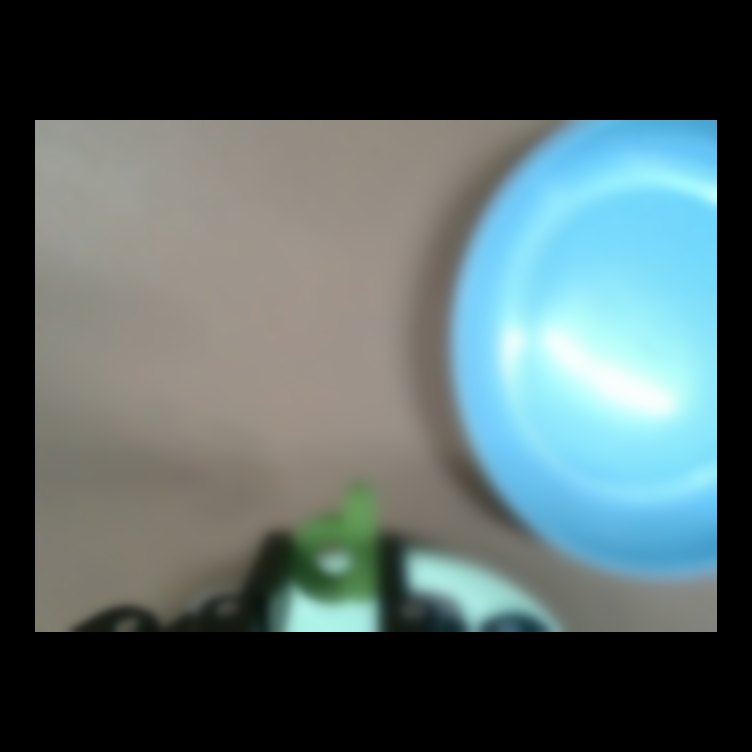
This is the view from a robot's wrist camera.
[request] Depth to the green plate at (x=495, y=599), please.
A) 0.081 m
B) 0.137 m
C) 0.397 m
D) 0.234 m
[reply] D
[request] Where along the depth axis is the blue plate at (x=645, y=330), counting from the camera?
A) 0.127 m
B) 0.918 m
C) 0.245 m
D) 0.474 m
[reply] C
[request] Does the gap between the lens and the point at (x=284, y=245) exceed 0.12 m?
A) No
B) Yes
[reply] B
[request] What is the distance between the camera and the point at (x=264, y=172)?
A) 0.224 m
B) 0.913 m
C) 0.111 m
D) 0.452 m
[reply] A
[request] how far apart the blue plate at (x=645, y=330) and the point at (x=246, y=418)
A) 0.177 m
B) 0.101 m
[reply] A
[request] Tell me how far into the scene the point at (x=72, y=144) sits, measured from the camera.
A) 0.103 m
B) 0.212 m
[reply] B
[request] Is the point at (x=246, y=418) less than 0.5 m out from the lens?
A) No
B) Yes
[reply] B
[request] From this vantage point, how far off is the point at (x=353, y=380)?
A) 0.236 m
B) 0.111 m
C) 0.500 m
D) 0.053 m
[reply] A
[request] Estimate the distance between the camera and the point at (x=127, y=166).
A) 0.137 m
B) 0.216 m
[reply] B
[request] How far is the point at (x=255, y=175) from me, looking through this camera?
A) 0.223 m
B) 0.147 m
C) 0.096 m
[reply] A
